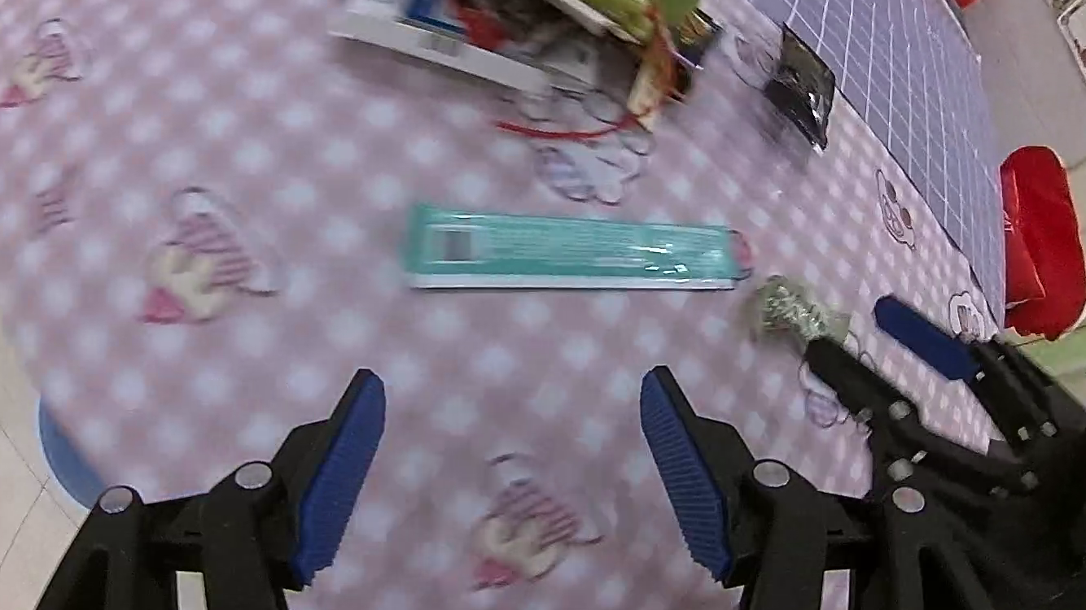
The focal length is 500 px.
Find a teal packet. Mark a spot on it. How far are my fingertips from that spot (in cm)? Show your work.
Where the fingertips would meet: at (513, 378), depth ≈ 13.1 cm
Teal packet: at (567, 257), depth ≈ 18.5 cm
Forward = object depth - fingertip depth = 18.5 - 13.1 = 5.4 cm
Right of the fingertips ≈ 2.0 cm
Down from the fingertips ≈ -3.1 cm
Total distance = sqrt(forward^2 + right^2 + down^2) = sqrt(5.4^2 + 2.0^2 + (-3.1)^2) = 6.5 cm
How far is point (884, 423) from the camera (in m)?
0.127
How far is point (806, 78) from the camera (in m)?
0.261
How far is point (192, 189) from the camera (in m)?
0.150
